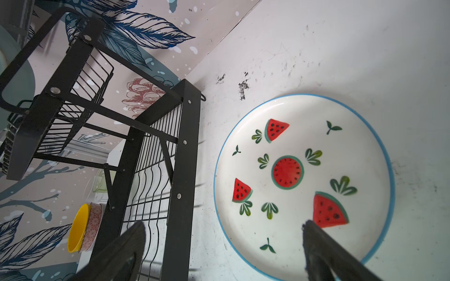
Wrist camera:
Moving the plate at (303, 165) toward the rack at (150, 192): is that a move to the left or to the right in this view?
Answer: left
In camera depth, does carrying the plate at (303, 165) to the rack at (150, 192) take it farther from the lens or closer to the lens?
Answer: farther
